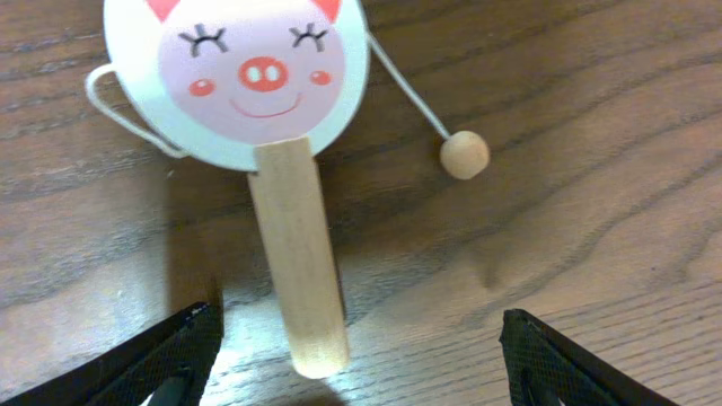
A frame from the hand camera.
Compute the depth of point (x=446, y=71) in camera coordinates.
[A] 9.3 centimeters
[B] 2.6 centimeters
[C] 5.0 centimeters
A
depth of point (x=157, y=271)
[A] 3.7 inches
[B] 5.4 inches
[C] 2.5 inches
A
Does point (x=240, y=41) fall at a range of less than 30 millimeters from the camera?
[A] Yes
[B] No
B
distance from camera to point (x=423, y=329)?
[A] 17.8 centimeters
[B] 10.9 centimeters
B
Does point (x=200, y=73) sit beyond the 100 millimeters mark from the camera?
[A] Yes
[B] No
B
